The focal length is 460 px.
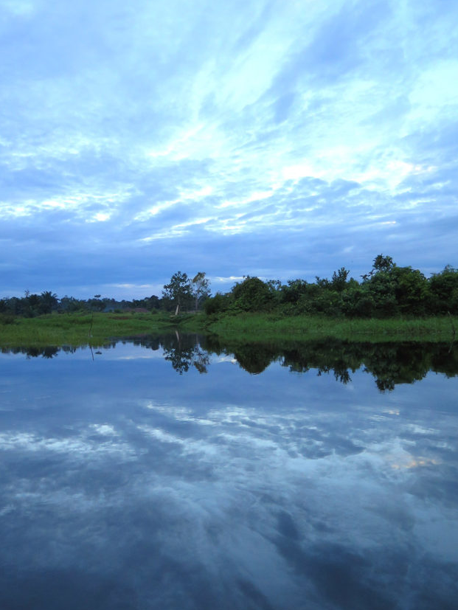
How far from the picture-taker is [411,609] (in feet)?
10.1

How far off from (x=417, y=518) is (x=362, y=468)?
4.39 ft

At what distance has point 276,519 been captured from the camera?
14.4 ft

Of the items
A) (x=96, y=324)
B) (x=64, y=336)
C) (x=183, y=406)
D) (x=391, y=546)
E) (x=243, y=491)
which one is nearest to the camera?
(x=391, y=546)

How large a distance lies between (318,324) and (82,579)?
118ft

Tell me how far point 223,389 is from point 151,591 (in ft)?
28.2

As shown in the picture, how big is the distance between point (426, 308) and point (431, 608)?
4023 cm

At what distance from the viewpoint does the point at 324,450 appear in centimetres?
648

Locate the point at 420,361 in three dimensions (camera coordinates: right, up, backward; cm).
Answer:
(701, -208, -1711)

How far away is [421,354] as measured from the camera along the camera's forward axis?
770 inches

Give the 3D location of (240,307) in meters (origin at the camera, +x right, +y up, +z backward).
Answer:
(1.30, -0.40, -52.31)

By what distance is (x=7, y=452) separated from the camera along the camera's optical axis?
261 inches

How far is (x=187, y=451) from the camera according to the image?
21.7ft

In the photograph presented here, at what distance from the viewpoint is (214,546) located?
391cm

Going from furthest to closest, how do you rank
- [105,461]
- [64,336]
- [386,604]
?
[64,336] > [105,461] > [386,604]

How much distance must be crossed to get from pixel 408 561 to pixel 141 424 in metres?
5.45

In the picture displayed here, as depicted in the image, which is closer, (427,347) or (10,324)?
(427,347)

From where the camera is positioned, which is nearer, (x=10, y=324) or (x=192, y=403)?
(x=192, y=403)

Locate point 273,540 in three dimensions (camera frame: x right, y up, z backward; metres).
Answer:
(0.39, -2.06, -4.00)

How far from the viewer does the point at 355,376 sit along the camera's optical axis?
1353cm

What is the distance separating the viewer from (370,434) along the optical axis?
7240 mm

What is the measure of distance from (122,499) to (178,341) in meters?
30.1

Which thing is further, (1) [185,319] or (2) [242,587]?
(1) [185,319]
